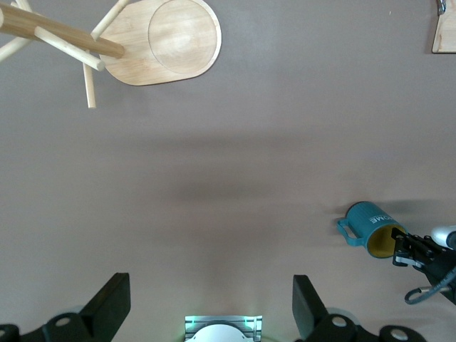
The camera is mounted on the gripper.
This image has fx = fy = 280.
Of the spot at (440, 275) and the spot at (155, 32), the spot at (155, 32) is lower.
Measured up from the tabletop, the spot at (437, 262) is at 20.3 centimetres.
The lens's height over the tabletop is 53.3 centimetres.
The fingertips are 39.8 centimetres off the tabletop.
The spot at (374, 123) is 0.0 centimetres above the tabletop.
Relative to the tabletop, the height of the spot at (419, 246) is 16.6 centimetres.
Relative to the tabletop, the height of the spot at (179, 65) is 1.6 centimetres.
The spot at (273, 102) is 0.0 centimetres above the tabletop.
